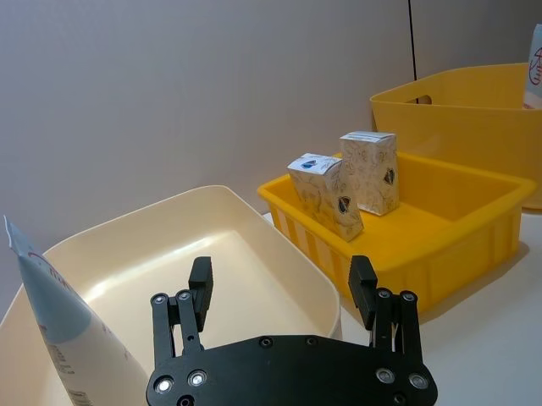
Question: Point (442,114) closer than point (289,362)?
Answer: no

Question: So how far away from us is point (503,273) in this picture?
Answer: 0.295 m

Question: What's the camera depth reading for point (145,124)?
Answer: 0.425 m

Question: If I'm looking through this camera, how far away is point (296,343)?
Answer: 0.124 m

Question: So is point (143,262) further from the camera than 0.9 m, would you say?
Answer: no

